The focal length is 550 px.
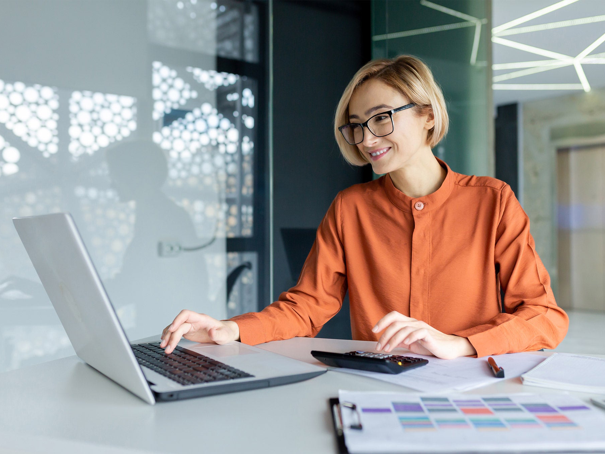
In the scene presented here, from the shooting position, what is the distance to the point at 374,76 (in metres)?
1.63

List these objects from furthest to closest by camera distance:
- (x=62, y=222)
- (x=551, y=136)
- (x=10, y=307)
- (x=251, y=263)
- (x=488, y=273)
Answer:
(x=551, y=136) → (x=251, y=263) → (x=10, y=307) → (x=488, y=273) → (x=62, y=222)

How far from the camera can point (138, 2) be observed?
2.96 meters

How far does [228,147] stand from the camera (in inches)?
131

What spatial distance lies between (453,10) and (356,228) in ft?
7.95

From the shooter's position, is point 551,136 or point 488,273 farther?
point 551,136

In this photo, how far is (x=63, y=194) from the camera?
266cm

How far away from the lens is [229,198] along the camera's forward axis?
3323 millimetres

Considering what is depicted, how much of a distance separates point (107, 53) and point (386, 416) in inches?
104

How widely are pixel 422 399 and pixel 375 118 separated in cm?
98

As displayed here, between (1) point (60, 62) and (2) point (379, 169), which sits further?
(1) point (60, 62)

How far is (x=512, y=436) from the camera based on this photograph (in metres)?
0.62

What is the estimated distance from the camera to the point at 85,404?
2.79ft

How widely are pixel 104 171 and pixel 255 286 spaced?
114 centimetres

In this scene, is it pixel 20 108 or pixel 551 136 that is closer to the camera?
pixel 20 108

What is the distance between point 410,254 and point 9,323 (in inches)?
74.7

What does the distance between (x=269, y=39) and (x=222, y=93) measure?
515 millimetres

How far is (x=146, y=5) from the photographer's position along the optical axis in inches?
118

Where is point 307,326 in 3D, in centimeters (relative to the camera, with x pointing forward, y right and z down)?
(151, 1, 27)

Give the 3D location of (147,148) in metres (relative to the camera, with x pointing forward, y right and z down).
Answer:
(2.97, -0.82, -0.41)

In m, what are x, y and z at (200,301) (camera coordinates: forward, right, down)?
(3.18, -0.58, 0.43)

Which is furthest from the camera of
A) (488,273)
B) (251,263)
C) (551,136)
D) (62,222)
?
(551,136)

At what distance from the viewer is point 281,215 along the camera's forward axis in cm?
355
